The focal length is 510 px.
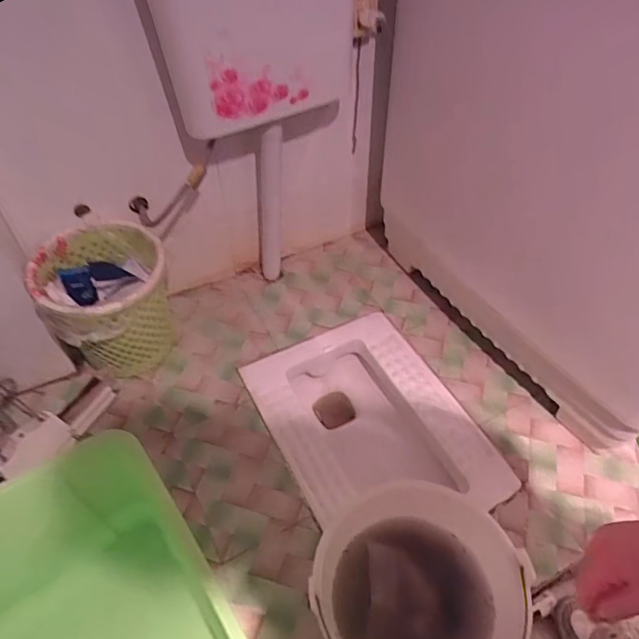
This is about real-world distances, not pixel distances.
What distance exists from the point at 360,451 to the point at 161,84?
893 mm

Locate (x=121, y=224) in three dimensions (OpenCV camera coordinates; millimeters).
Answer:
(-436, -210, 1111)

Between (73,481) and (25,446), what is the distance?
0.297m

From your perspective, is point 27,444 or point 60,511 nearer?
point 60,511

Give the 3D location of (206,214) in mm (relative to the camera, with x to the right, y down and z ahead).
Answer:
(-283, -264, 1266)

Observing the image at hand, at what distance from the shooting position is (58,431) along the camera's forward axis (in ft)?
3.347

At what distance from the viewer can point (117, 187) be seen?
112.0 cm

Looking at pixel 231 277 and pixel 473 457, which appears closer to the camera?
pixel 473 457

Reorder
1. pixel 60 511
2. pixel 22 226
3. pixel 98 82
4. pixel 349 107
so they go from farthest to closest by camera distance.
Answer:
1. pixel 349 107
2. pixel 22 226
3. pixel 98 82
4. pixel 60 511

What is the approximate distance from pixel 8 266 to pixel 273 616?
876mm

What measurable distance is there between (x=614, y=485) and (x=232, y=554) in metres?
0.748

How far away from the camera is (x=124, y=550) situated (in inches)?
33.60

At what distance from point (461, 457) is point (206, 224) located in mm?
821

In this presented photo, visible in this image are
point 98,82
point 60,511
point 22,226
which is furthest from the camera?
point 22,226

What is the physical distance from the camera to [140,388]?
3.779 feet

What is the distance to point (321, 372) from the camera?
1284mm

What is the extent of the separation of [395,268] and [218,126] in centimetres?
63.4

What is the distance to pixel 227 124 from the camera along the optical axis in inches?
39.55

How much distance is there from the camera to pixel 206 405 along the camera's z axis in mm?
1133

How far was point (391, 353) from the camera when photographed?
48.18 inches

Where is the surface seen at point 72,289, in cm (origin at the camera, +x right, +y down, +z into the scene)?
(-53.0, -6.4, 108.4)

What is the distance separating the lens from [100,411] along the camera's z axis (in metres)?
1.096

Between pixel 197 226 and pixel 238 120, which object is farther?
pixel 197 226
